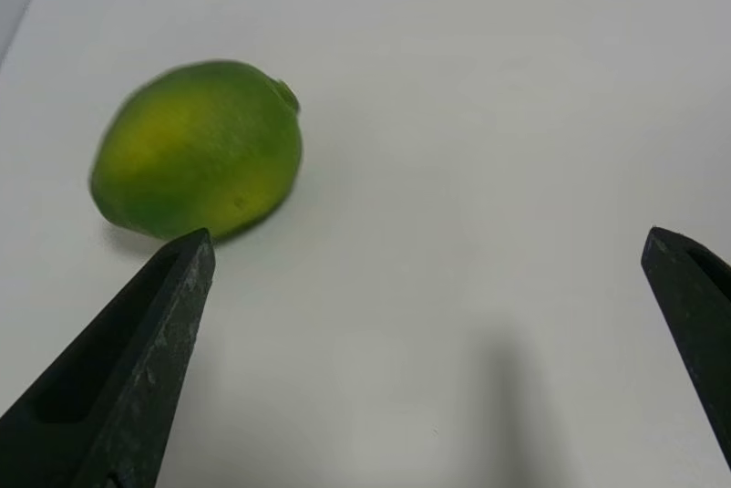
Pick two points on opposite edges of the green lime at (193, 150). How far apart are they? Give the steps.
Physical size ≈ 7.8 cm
Endpoints: (97, 150), (302, 150)
Apparent size = 302 - 97 = 205 px
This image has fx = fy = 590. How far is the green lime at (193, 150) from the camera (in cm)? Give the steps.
Distance = focal length * physical size / apparent size = 590 * 7.8 / 205 = 22.4 cm
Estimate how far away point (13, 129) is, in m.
0.336
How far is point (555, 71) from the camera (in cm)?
26.0
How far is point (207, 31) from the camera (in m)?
0.341
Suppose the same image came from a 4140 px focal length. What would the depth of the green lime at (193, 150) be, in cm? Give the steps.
Distance = focal length * physical size / apparent size = 4140 * 7.8 / 205 = 157.5 cm
